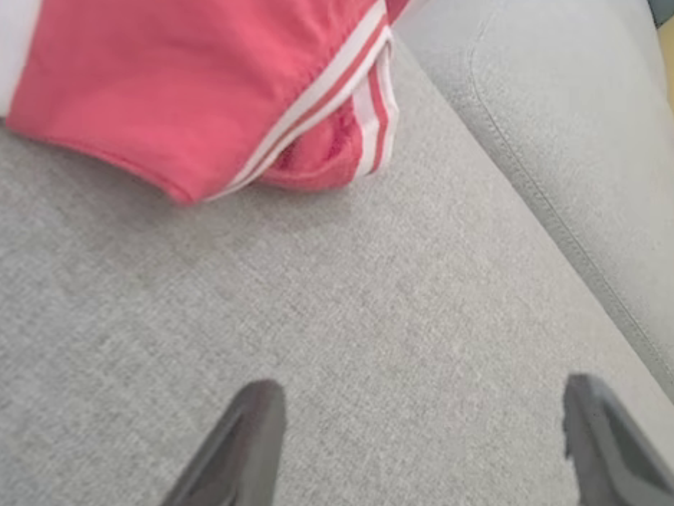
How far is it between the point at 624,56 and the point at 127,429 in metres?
1.131

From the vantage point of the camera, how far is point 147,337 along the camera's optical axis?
0.569ft

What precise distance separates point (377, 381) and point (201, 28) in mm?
113

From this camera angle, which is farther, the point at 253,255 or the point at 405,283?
the point at 405,283

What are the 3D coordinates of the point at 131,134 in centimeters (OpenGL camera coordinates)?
(-4.7, 2.7, -17.5)

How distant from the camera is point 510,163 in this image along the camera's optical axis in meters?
0.604

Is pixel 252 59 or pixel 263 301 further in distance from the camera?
pixel 263 301

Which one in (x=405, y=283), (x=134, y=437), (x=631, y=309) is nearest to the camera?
(x=134, y=437)

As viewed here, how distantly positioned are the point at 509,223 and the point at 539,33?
1.571 ft

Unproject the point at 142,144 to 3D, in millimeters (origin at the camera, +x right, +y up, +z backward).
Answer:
(-45, 25, -174)

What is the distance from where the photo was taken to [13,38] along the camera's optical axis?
166 millimetres

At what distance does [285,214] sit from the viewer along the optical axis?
9.14 inches

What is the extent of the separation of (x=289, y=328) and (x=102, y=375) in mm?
59

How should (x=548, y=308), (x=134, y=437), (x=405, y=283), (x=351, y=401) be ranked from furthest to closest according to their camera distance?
(x=548, y=308), (x=405, y=283), (x=351, y=401), (x=134, y=437)

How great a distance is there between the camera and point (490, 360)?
276 millimetres

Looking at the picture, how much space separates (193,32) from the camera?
172mm

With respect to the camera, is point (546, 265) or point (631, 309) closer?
point (546, 265)

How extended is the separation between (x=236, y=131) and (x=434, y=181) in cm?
16.5

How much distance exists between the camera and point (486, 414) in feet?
0.835

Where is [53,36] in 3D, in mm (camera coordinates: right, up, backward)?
(-61, 47, -168)

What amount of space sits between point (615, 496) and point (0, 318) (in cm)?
12.8

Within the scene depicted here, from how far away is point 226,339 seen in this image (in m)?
0.188

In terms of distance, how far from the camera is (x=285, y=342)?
0.202 meters
